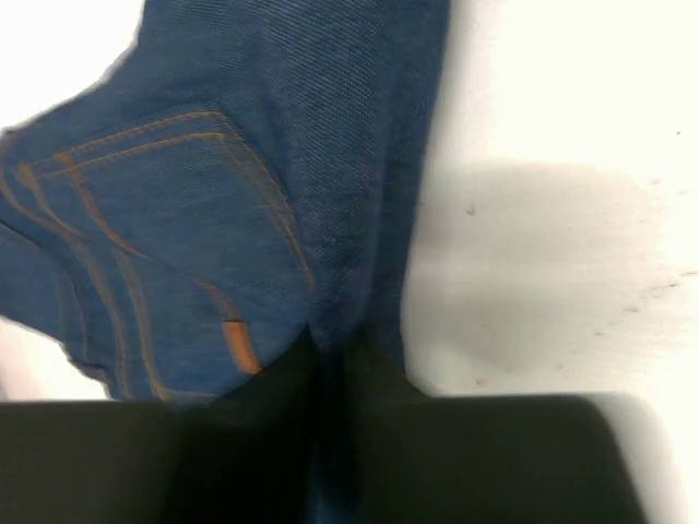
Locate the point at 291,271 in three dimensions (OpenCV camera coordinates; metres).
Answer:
(-0.025, 0.002, 0.180)

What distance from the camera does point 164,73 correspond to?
0.579 ft

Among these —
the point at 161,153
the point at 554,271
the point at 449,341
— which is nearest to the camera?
the point at 554,271

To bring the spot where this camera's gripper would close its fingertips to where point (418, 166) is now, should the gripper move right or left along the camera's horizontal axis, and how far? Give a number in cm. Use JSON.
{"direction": "right", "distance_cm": 2.6}

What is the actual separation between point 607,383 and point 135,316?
25.6 centimetres

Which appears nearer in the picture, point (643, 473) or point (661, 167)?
point (661, 167)

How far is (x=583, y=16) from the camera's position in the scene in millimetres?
108

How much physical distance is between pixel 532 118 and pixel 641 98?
1.03 inches

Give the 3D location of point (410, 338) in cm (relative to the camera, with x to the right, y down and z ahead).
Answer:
(2.3, 2.8, 16.6)

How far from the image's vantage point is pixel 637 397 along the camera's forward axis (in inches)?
4.97

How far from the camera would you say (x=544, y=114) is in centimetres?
11.9

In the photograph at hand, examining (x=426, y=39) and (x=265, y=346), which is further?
(x=265, y=346)

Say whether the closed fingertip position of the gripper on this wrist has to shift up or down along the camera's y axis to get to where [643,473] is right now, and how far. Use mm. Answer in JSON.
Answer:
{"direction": "down", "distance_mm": 45}

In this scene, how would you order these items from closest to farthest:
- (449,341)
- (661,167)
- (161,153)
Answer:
(661,167) → (449,341) → (161,153)

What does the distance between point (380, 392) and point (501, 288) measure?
3.00 inches

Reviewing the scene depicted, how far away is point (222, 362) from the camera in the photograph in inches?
9.02

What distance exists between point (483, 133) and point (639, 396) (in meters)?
0.091

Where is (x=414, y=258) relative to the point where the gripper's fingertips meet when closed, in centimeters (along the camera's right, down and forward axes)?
(2.8, -2.2, 0.6)

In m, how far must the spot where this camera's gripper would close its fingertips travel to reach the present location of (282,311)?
0.049

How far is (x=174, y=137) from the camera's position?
0.188 m

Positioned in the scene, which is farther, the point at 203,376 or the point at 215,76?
the point at 203,376

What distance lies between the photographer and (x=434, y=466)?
0.100 feet

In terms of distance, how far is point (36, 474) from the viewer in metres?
0.030

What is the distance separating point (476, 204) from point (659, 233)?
50 mm

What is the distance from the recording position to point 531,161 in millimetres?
125

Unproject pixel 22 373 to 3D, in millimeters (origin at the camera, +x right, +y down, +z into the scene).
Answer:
(-345, 113, 445)
